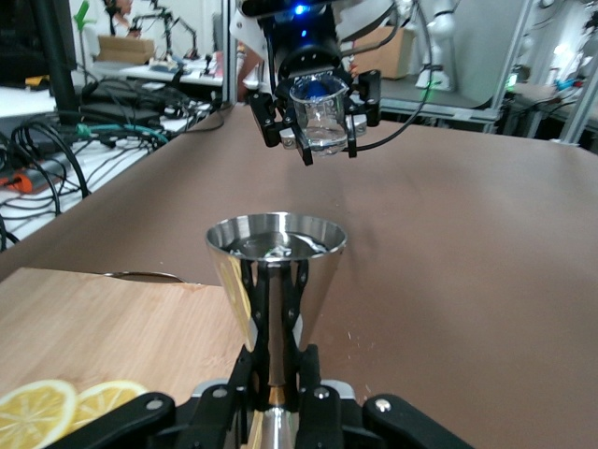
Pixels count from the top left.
Operator: Lowering the maximum range of a depth filter until one of the cup or the jigger is dropped, which goes first?
(A) the jigger
(B) the cup
Robot: (B)
Operator: Subtracting the camera distance of the jigger from that of the cup, is the result positive or negative?
(A) negative
(B) positive
Robot: (B)
Operator: In image coordinates where y increases downward, which object has the bigger y value: the cup or the jigger?
(A) the jigger
(B) the cup
Robot: (A)
